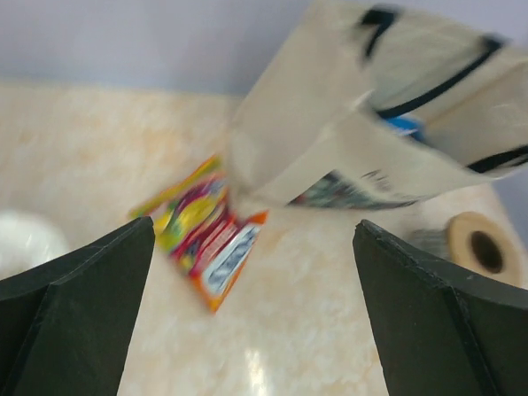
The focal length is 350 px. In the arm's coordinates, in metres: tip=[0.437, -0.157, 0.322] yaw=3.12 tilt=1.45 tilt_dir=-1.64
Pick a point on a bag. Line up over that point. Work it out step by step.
Bag: at (314, 143)
Spot straight below the gripper: (160, 336)
Gap right in the image ≈ 0.101 m
Gap up in the image ≈ 0.154 m
Image right, in the arm's axes = (cos(yaw), sin(yaw)) = (cos(3.12), sin(3.12)) = (-1.000, 0.022)
Image up, in the arm's axes = (-sin(yaw), cos(yaw)) = (-0.022, -1.000)
Move = gap right × image right + gap up × image up = 0.101 × (-1.000, 0.022) + 0.154 × (-0.022, -1.000) = (-0.104, -0.152) m
Target = tip + move = (0.437, -0.157) + (-0.104, -0.152) = (0.333, -0.309) m
Length of the move = √((-0.104)² + (-0.152)²) = 0.184 m
Lined up before the move (within 0.02 m)? 0.184 ≥ 0.02, so no
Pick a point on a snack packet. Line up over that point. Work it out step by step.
Snack packet: at (200, 232)
Spot straight below the gripper: (160, 336)
Gap right in the image ≈ 0.022 m
Gap up in the image ≈ 0.102 m
Image right, in the arm's axes = (cos(yaw), sin(yaw)) = (cos(3.12), sin(3.12)) = (-1.000, 0.022)
Image up, in the arm's axes = (-sin(yaw), cos(yaw)) = (-0.022, -1.000)
Move = gap right × image right + gap up × image up = 0.022 × (-1.000, 0.022) + 0.102 × (-0.022, -1.000) = (-0.024, -0.102) m
Target = tip + move = (0.437, -0.157) + (-0.024, -0.102) = (0.413, -0.259) m
Length of the move = √((-0.024)² + (-0.102)²) = 0.105 m
Lined up before the move (within 0.02 m)? 0.105 ≥ 0.02, so no
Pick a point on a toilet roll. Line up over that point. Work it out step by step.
Toilet roll: at (5, 244)
Spot straight below the gripper: (160, 336)
Gap right in the image ≈ -0.144 m
Gap up in the image ≈ 0.040 m
Image right, in the arm's axes = (cos(yaw), sin(yaw)) = (cos(3.12), sin(3.12)) = (-1.000, 0.022)
Image up, in the arm's axes = (-sin(yaw), cos(yaw)) = (-0.022, -1.000)
Move = gap right × image right + gap up × image up = -0.144 × (-1.000, 0.022) + 0.040 × (-0.022, -1.000) = (0.143, -0.043) m
Target = tip + move = (0.437, -0.157) + (0.143, -0.043) = (0.580, -0.200) m
Length of the move = √(0.143² + (-0.043)²) = 0.149 m
Lined up before the move (within 0.02 m)? 0.149 ≥ 0.02, so no
